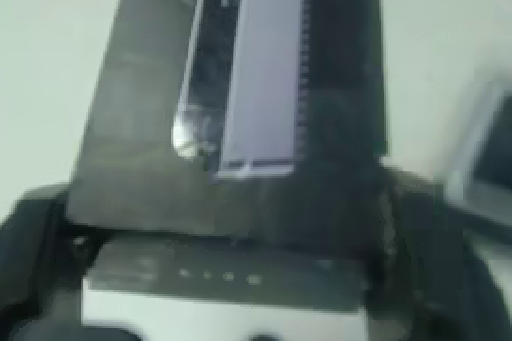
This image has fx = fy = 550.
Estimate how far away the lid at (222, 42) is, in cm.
10.7
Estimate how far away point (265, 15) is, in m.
0.111
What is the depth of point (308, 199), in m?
0.093
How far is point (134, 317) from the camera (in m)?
0.233
